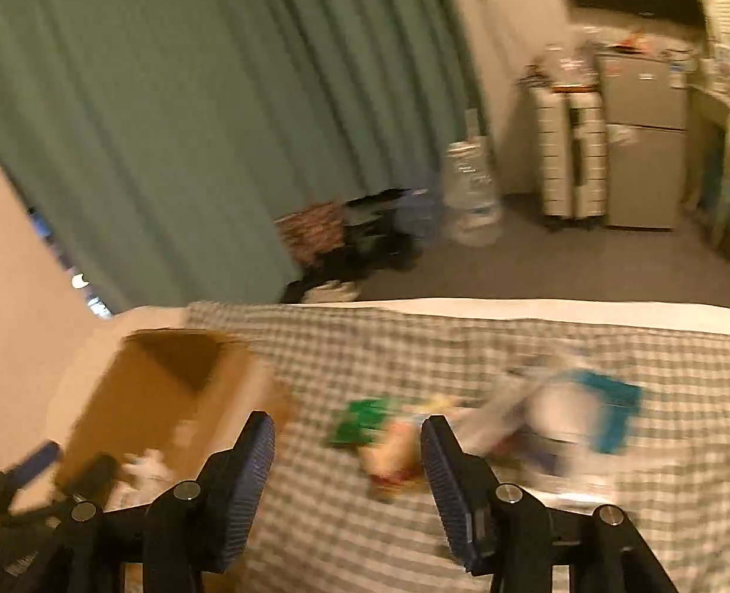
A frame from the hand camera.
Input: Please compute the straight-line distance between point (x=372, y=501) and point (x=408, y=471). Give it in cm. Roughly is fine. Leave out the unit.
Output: 6
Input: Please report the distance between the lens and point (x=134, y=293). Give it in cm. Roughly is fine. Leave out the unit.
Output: 98
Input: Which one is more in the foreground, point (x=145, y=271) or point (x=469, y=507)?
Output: point (x=469, y=507)
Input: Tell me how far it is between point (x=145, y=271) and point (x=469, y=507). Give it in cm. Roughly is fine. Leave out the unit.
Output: 119
